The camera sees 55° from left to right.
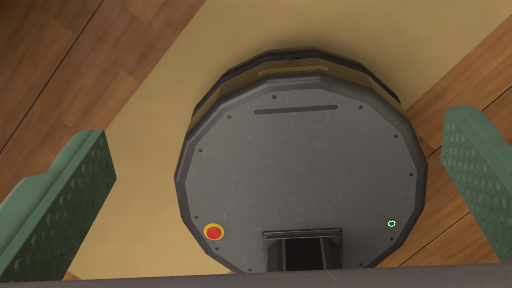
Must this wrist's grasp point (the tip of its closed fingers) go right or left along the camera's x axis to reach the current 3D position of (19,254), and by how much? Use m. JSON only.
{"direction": "left", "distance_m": 0.059}

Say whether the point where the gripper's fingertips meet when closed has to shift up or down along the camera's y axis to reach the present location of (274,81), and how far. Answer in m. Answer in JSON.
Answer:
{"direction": "up", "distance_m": 0.122}

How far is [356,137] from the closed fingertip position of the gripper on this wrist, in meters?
0.853

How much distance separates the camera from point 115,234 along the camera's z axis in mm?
1449

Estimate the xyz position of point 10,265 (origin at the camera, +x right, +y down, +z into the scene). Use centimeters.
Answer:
(-5.3, 2.6, 10.6)

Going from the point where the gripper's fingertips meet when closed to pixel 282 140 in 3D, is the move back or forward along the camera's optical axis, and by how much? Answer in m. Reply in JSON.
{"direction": "forward", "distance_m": 0.839}

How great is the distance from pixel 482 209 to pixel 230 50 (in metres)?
1.085

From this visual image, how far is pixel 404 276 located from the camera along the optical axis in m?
0.073

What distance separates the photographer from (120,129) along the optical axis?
1.288 metres

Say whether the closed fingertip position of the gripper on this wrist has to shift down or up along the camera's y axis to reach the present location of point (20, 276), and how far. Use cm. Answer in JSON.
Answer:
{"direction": "down", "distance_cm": 2.9}

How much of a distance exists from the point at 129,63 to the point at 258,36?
328 millimetres

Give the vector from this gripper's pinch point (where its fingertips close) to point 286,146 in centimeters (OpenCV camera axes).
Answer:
(5.8, 0.5, 84.5)

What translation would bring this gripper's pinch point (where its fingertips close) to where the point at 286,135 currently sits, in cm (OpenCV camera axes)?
(5.7, -1.8, 83.3)

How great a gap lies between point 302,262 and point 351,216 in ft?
0.514

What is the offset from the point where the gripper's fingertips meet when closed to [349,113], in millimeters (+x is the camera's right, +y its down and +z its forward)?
(180, -61, 805)

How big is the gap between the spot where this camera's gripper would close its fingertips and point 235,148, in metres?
0.853

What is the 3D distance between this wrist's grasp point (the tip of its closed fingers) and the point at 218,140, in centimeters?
84.8

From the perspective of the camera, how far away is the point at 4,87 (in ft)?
4.108

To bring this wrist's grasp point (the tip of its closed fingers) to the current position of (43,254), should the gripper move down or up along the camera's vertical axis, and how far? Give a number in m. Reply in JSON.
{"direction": "down", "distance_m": 0.027}

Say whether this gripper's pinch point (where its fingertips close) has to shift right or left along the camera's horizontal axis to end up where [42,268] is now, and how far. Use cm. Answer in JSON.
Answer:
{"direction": "left", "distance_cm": 5.7}
